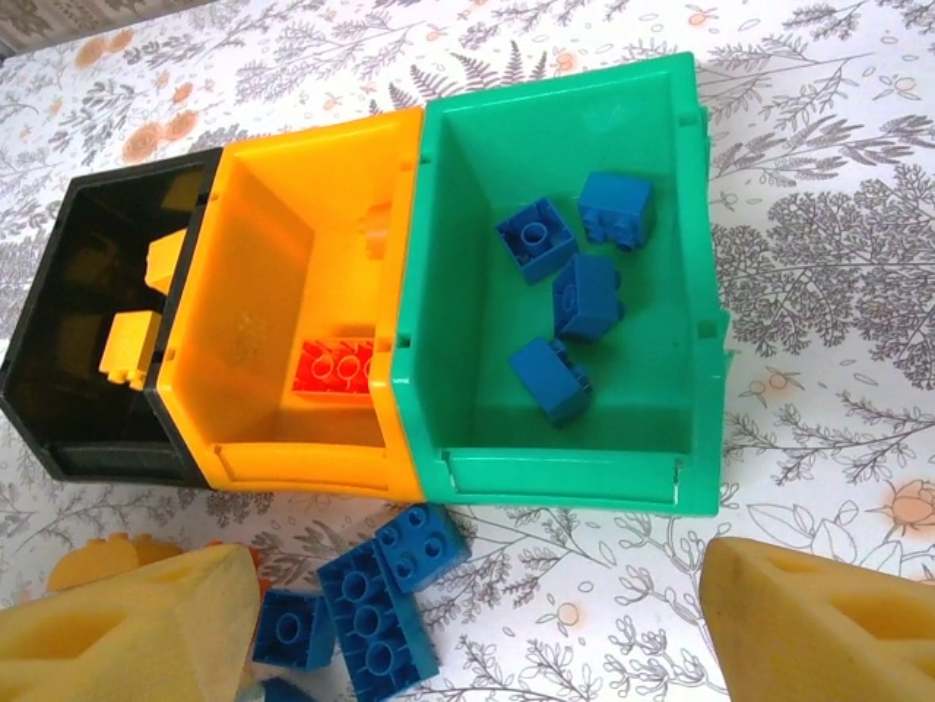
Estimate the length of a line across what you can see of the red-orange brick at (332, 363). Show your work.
Physical span: about 2.5 cm
Edges: (331, 391), (334, 344)
Span in the image = sqrt((334 - 331)^2 + (391 - 344)^2) = 47 px
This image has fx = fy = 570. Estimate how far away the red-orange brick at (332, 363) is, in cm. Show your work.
Depth = focal length * physical span / span in the image = 570 * 2.5 / 47 = 30.3 cm
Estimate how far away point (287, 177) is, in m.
0.316
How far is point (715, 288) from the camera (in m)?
0.196
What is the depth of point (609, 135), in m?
0.263
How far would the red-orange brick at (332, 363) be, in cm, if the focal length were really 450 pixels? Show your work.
Depth = focal length * physical span / span in the image = 450 * 2.5 / 47 = 23.9 cm
